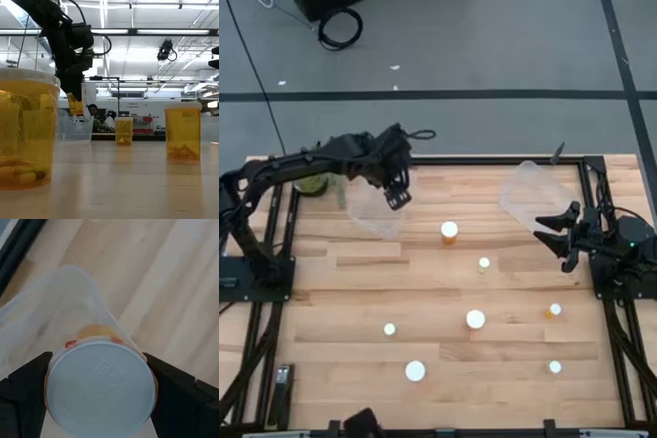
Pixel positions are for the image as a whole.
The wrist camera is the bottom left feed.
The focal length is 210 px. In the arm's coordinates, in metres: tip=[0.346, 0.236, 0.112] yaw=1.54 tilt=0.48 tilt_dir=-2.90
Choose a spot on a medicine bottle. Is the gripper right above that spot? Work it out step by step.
Medicine bottle: at (100, 387)
Where the gripper would land: (98, 364)
Error right in the picture: about 0.002 m
Error up in the picture: about -0.008 m
Picture right, in the arm's axes = (cos(yaw), sin(yaw)) = (cos(1.54), sin(1.54)) = (0.031, 1.000)
Picture up, in the arm's axes = (-sin(yaw), cos(yaw)) = (-1.000, 0.031)
Move = error right * picture right + error up * picture up = 0.002 * (0.031, 1.000) + (-0.008) * (-1.000, 0.031) = (0.008, 0.002) m
Target = tip + move = (0.346, 0.236) + (0.008, 0.002) = (0.354, 0.238) m
Length of the move = sqrt(0.008^2 + 0.002^2) = 0.008 m
Lined up (within 0.02 m)? 0.008 < 0.02, so yes
